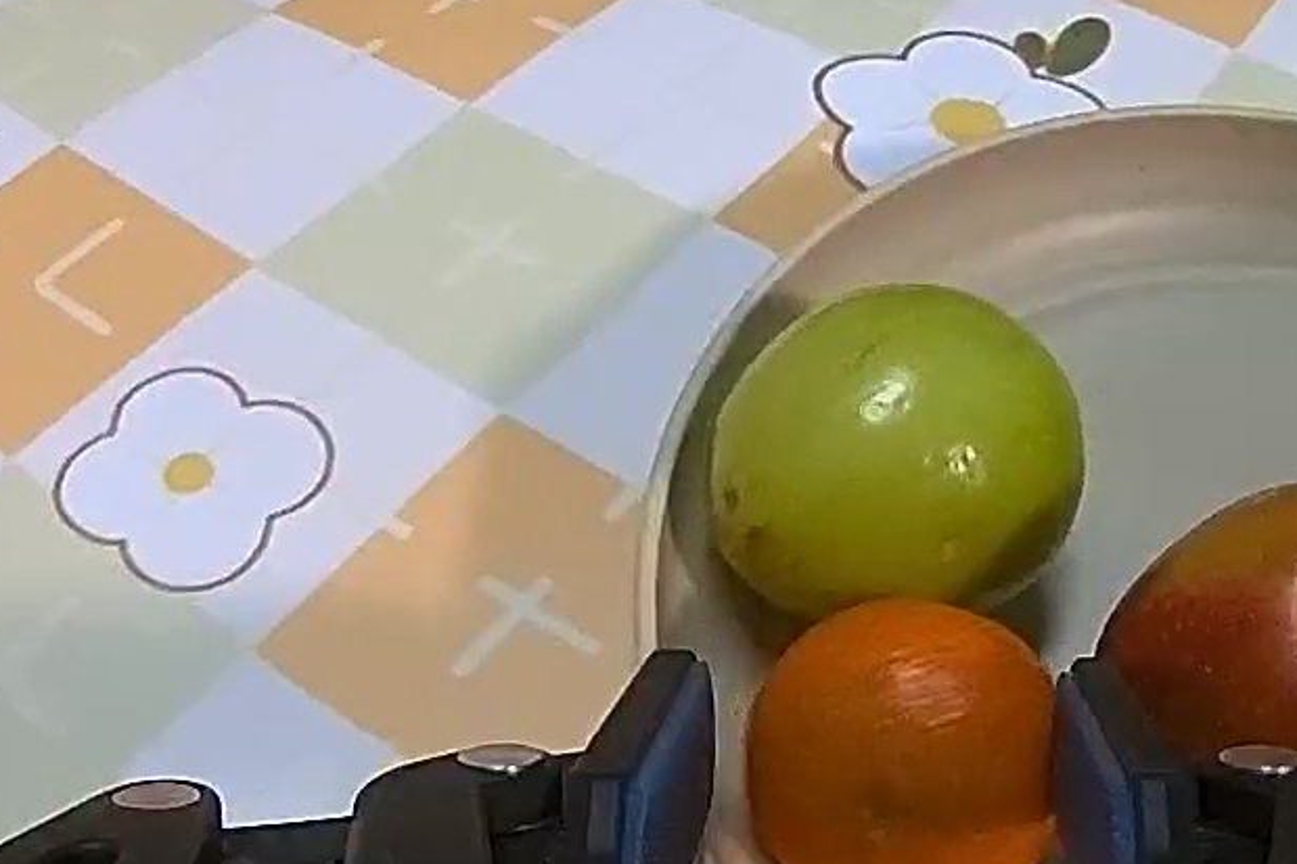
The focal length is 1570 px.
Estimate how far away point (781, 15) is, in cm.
31.6
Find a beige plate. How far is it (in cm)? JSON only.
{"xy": [1260, 300], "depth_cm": 25.7}
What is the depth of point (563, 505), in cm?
22.6
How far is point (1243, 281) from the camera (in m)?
0.26
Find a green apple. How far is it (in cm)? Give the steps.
Position in the image: (900, 452)
Endpoints: (711, 459), (1083, 436)
Span in pixels = √((1083 − 711)² + (459 − 436)²) = 373 px
Actual span ≈ 4.6 cm
Depth = focal length × actual span ÷ span in pixels = 1570 × 4.6 ÷ 373 = 19.4 cm
